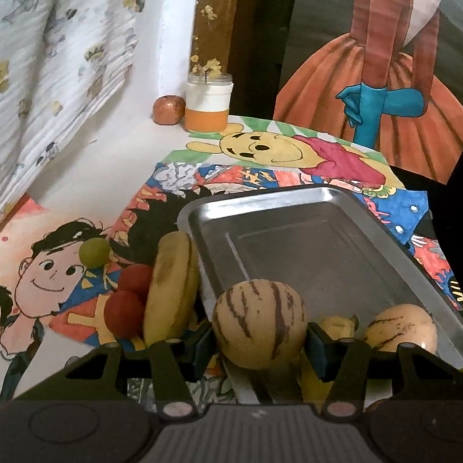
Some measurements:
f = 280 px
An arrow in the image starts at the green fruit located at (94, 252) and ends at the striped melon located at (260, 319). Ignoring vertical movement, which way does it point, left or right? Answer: right
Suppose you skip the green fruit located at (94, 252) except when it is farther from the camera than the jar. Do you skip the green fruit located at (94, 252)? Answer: yes
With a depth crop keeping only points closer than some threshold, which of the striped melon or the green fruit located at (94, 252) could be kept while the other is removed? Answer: the striped melon
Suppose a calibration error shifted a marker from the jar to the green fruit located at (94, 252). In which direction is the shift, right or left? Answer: left
